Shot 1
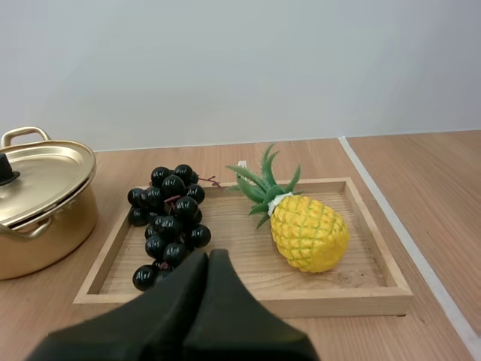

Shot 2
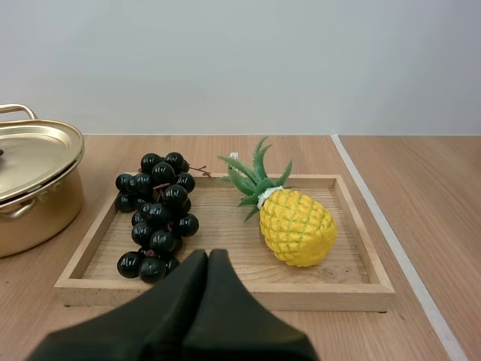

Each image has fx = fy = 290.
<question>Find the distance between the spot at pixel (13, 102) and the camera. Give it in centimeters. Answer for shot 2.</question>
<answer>About 46 centimeters</answer>
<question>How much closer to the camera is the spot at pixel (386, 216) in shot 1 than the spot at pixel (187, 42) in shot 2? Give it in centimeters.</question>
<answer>8 centimeters</answer>
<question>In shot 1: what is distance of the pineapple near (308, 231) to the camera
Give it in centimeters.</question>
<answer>About 22 centimeters</answer>
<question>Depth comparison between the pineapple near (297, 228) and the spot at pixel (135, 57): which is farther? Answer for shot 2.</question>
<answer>The spot at pixel (135, 57)</answer>
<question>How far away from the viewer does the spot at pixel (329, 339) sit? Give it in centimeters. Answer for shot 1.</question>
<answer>About 22 centimeters</answer>
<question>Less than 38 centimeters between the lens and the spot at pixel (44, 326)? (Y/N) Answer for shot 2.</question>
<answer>Y</answer>
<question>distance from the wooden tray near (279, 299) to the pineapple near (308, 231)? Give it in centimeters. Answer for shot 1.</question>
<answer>About 6 centimeters</answer>
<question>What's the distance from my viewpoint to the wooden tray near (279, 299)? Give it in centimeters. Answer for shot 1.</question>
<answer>About 22 centimeters</answer>
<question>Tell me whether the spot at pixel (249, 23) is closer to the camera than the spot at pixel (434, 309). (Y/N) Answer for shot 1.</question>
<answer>N</answer>
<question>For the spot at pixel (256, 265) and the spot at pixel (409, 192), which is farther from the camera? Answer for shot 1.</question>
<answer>The spot at pixel (409, 192)</answer>
